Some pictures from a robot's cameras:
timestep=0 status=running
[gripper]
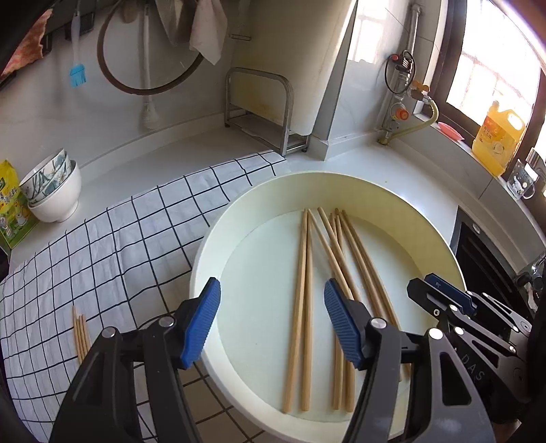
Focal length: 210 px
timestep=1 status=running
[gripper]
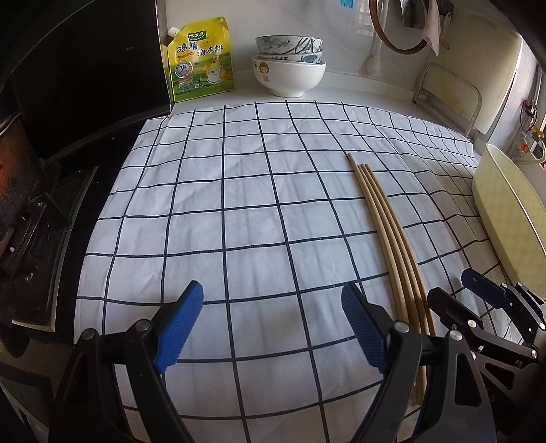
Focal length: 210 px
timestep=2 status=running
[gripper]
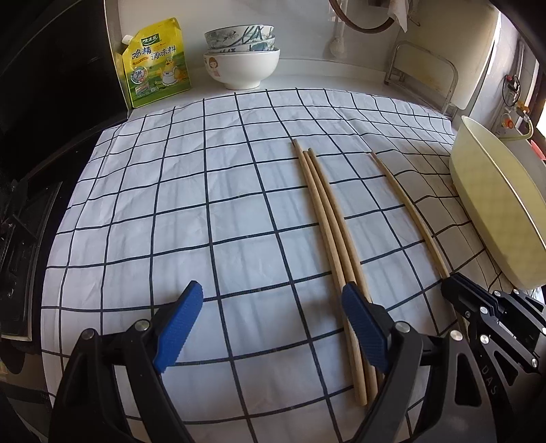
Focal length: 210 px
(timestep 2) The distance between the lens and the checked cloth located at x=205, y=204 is 0.160 meters.
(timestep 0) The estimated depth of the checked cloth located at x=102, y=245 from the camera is 0.228 meters.
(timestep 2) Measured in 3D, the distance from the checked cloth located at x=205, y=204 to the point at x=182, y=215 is 0.020 meters.
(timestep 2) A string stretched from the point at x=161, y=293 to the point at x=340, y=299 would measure 0.116 meters.
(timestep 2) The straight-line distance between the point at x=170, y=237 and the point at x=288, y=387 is 0.129 meters.
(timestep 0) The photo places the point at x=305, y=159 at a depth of 0.418 meters.
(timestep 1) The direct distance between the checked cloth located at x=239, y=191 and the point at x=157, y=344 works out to 0.145 meters.
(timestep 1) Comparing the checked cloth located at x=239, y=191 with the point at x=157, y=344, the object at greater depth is the checked cloth located at x=239, y=191.
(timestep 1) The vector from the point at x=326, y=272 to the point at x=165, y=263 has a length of 0.117 meters.
